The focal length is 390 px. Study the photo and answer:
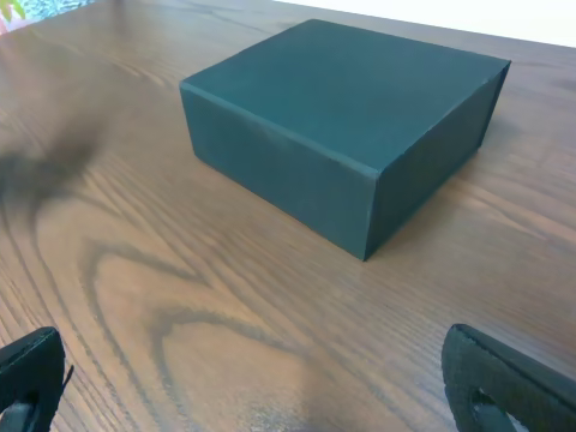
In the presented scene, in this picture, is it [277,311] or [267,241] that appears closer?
[277,311]

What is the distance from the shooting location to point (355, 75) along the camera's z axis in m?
0.320

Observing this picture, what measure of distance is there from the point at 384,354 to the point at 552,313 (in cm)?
10.9

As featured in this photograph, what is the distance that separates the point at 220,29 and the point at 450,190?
1.645 ft

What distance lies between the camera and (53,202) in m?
0.352

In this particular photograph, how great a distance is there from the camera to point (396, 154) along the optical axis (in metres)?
0.245

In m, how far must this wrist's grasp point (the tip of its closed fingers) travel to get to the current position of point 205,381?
0.155

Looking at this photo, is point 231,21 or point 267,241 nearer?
point 267,241

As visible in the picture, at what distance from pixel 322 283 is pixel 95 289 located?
168 millimetres

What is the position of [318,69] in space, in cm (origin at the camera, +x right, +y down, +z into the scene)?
(2.5, -12.4, 33.1)

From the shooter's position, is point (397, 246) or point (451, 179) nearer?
point (397, 246)

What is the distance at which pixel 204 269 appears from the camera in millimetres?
290

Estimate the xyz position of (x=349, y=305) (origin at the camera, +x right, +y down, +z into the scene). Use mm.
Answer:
(40, 59, 265)

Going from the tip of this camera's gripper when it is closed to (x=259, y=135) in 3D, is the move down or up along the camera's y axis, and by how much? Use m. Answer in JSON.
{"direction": "up", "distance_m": 0.095}

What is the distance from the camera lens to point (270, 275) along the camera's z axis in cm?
28.4

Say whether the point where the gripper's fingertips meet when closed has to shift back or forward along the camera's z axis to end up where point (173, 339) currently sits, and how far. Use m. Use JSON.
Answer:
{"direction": "forward", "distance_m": 0.156}

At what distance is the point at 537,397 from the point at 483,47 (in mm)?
570

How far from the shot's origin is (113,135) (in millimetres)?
431

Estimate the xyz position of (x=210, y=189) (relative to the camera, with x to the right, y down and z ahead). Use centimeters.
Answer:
(-7.2, -2.5, 35.5)

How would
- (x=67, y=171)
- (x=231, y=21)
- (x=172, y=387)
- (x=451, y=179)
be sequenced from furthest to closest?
(x=231, y=21), (x=67, y=171), (x=451, y=179), (x=172, y=387)

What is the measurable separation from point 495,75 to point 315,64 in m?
0.138

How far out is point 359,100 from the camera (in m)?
0.291

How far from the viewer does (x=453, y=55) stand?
0.334 metres

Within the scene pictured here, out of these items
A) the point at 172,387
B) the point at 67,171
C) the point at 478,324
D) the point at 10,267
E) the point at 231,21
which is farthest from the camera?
the point at 231,21

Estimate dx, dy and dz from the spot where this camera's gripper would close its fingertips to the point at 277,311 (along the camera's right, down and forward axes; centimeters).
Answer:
(0.3, 3.0, 16.9)

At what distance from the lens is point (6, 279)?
28.9cm

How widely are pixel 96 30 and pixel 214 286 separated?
66.1 centimetres
